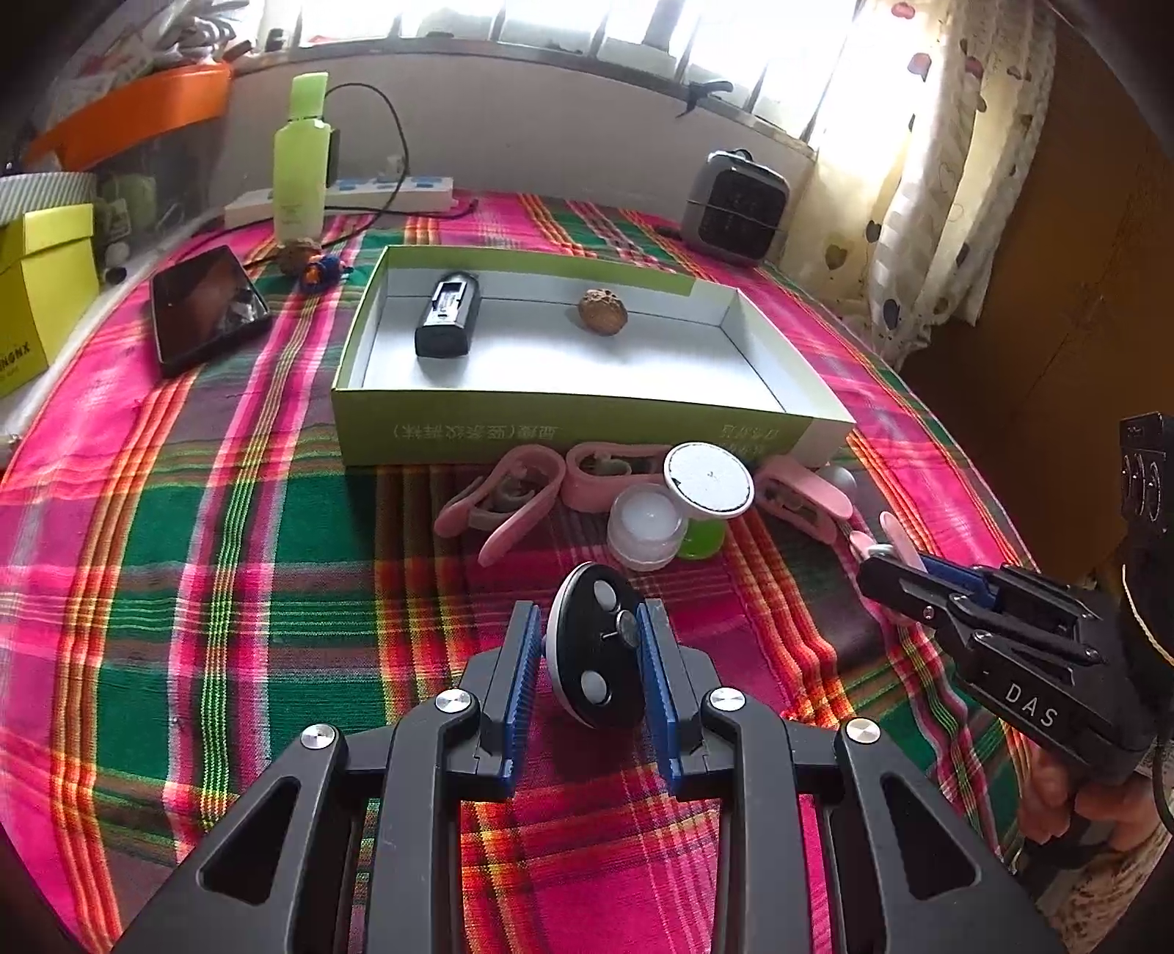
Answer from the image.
Width-wise, the wrinkled walnut comes in at 1.2 inches.
Of the black round disc and the shallow green box, the more remote from the camera is the shallow green box.
